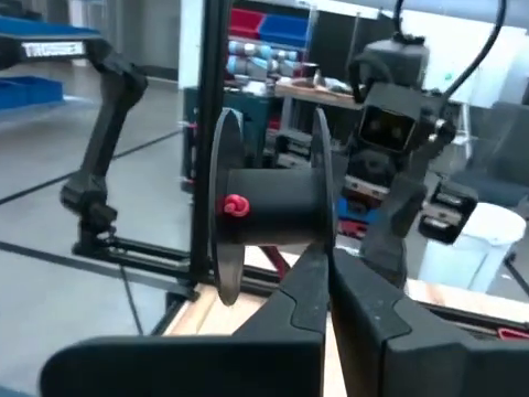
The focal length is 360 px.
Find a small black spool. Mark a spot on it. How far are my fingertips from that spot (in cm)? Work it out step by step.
Where the fingertips would meet: pixel (329, 261), depth ≈ 10.9 cm
Small black spool: pixel (289, 218), depth ≈ 11.7 cm
Forward = object depth - fingertip depth = 11.7 - 10.9 = 0.8 cm
Right of the fingertips ≈ -1.2 cm
Down from the fingertips ≈ -1.2 cm
Distance = √(forward² + right² + down²) = √(0.8² + (-1.2)² + (-1.2)²) = 1.9 cm
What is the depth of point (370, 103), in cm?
29.1
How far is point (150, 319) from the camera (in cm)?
160.5
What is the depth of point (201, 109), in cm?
59.7
